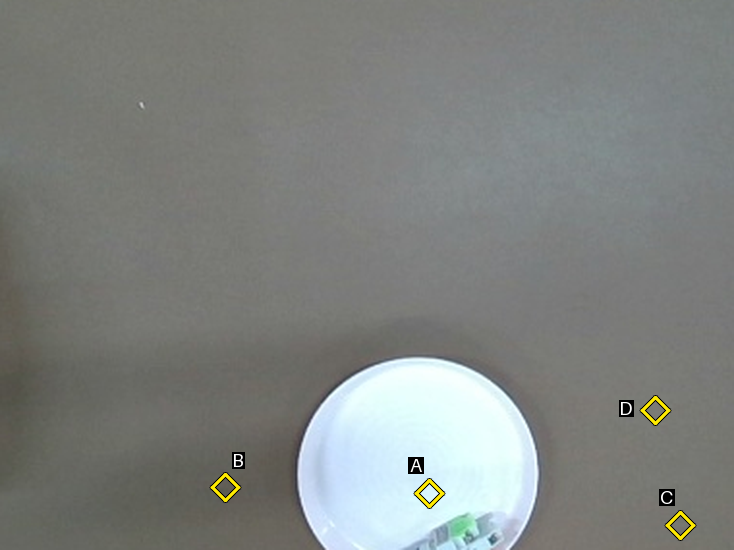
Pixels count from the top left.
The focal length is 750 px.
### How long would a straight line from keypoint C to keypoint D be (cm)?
approximately 9.8 cm

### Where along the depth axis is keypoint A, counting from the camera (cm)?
approximately 57.9 cm

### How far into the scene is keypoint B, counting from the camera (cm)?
approximately 59.1 cm

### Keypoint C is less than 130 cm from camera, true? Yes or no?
yes

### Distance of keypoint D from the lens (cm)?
approximately 57.1 cm

